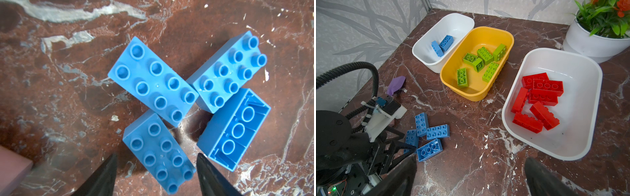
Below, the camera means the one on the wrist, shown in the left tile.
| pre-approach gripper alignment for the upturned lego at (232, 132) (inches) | right 3 and up 1 |
